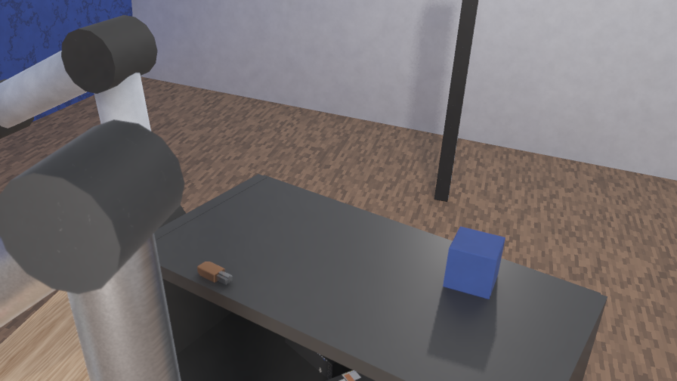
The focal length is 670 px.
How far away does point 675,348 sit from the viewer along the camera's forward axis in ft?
7.348

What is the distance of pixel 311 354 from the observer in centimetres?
95.4

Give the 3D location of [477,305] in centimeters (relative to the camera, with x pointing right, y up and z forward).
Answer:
(16.0, -13.2, 77.3)

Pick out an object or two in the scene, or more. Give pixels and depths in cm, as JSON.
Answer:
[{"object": "plug", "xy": [214, 273], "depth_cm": 77.8}, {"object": "block", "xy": [474, 262], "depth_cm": 77.0}]

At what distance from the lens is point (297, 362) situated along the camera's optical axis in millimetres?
966

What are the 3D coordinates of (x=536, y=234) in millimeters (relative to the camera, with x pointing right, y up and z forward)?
(848, -189, 2859)

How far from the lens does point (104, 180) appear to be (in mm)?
322

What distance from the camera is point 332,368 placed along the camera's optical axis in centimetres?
92.3

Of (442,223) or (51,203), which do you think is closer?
(51,203)

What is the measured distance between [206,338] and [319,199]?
10.62 inches

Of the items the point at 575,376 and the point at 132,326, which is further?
the point at 575,376

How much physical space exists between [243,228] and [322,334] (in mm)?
236

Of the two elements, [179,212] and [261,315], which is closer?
[261,315]

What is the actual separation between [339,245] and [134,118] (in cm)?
38.0

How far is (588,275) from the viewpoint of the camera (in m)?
2.601

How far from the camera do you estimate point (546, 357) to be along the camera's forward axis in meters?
0.699

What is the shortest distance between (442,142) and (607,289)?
3.008ft

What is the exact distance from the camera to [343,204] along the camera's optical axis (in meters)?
0.970
